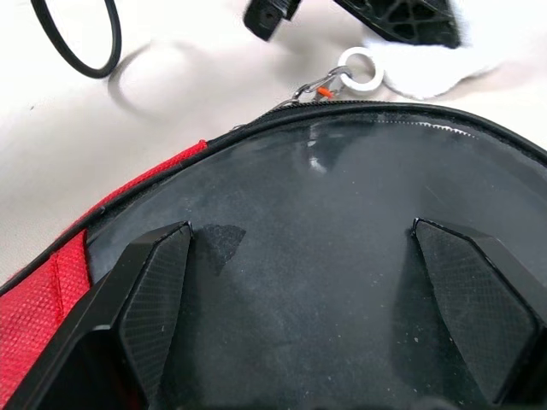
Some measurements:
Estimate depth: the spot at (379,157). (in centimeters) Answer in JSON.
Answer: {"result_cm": 11.4}
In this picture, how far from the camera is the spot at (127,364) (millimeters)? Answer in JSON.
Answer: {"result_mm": 60}
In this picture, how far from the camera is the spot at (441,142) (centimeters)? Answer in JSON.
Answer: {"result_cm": 11.7}
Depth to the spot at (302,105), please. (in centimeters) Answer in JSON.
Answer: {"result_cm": 12.0}
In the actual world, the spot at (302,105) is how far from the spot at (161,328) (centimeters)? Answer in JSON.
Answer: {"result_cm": 8.6}
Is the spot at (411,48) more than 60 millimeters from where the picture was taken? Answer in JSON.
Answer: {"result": true}
